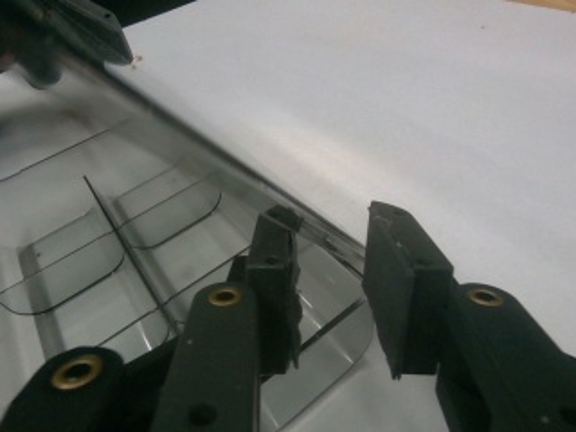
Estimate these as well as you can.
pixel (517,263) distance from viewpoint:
7 inches
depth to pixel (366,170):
9 inches
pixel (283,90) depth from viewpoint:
13 inches
